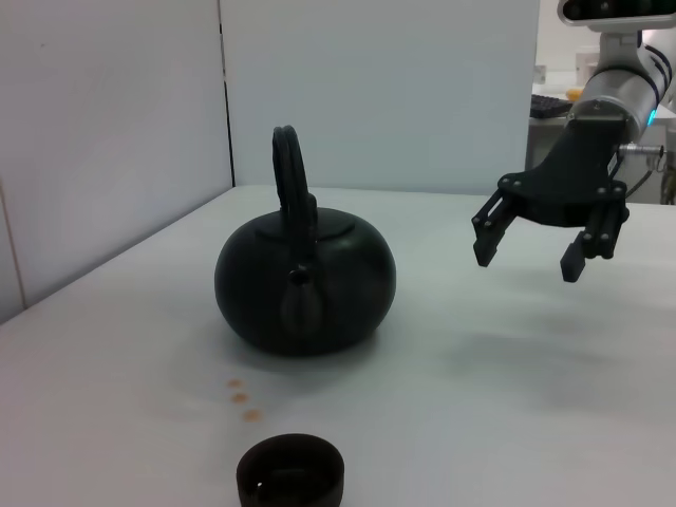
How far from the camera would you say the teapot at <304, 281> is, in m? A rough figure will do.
0.40 meters.
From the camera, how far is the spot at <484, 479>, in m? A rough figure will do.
0.34 meters.
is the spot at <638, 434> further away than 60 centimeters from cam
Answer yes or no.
No.
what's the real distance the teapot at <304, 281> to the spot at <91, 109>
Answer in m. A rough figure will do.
0.35 meters.
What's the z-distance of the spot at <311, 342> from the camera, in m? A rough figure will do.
0.43 meters.
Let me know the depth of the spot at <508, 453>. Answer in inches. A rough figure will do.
14 inches.
